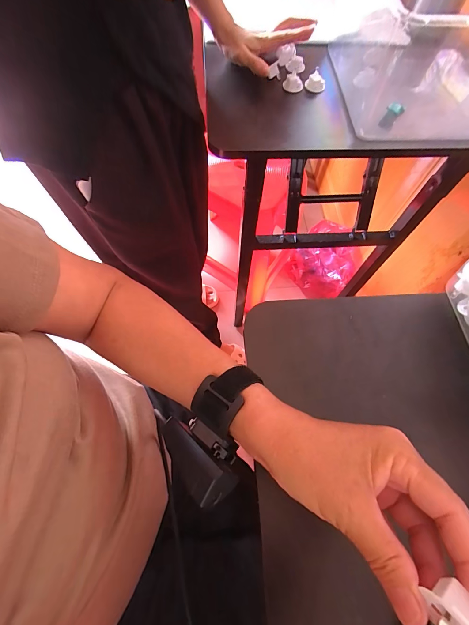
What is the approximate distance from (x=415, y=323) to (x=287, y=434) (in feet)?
0.725

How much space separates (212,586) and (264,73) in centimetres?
71.3

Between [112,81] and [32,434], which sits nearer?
[32,434]

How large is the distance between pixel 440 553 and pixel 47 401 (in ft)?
0.845

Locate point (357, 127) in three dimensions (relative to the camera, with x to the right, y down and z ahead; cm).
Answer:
(18.9, -28.3, 44.3)

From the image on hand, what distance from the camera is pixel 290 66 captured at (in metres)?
0.513

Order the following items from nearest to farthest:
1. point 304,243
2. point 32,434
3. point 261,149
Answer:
point 32,434 → point 261,149 → point 304,243

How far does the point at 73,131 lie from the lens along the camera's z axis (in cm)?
34.7

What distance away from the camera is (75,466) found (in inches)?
9.03

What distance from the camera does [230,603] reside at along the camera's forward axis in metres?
0.320

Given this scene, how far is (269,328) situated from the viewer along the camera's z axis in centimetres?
29.9

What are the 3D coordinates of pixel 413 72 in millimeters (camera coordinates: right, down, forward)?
(353, -474, 572)

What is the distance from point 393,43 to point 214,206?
0.466 m

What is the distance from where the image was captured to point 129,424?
0.326m

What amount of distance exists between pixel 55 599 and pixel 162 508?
0.136 meters

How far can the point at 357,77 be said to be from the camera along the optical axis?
48.9cm

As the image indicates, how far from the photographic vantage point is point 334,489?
166 mm

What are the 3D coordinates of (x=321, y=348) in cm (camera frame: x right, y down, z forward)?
(8.9, 3.7, 29.9)

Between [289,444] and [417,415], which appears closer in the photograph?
[289,444]

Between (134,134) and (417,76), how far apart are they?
58.6 cm

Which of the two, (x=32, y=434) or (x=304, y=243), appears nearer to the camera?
(x=32, y=434)

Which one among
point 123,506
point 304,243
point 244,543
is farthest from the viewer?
point 304,243

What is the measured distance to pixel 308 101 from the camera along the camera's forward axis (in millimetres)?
484
